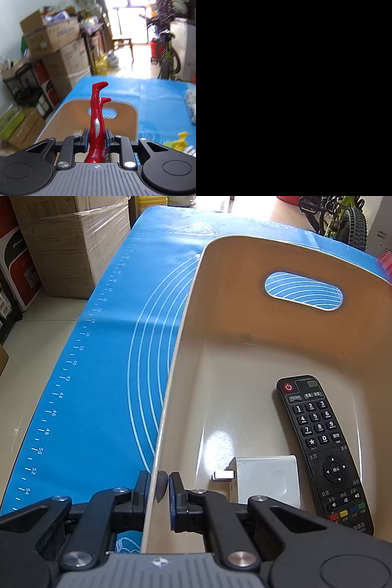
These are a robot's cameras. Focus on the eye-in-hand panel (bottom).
distance from the surface at x=154, y=425 to the surface at x=57, y=458: 91 millimeters
farther from viewpoint the white adapter at x=267, y=481 vs the surface at x=11, y=362: the surface at x=11, y=362
Euclidean the surface at x=11, y=362–the black remote at x=323, y=455: 928 millimeters
closer to viewer the black remote at x=323, y=455 vs the surface at x=286, y=208: the black remote at x=323, y=455
depth offset the surface at x=252, y=361 relative to the surface at x=57, y=458: 61 millimeters
true distance the white adapter at x=267, y=481 to the surface at x=286, y=208: 2058 millimeters
the surface at x=359, y=278 range from camera: 212 millimeters
depth order the surface at x=323, y=513 vs the surface at x=154, y=425 - farther: the surface at x=154, y=425
